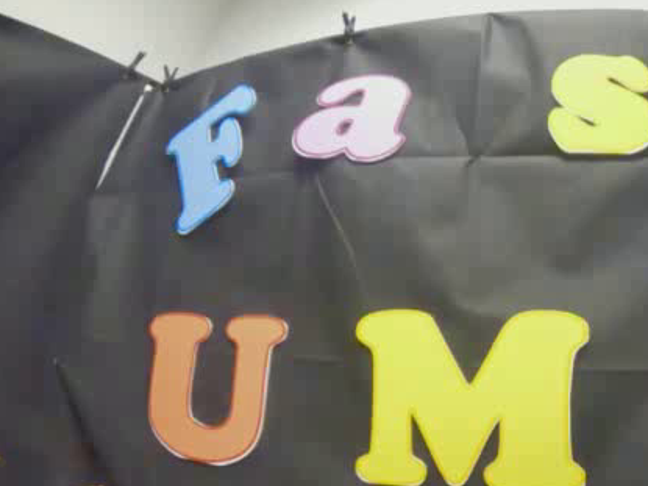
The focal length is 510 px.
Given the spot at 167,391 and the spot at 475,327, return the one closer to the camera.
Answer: spot at 475,327
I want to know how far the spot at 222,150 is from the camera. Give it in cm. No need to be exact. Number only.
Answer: 113
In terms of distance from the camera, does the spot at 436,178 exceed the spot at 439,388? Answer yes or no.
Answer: yes
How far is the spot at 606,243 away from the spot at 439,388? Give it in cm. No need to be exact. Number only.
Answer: 36
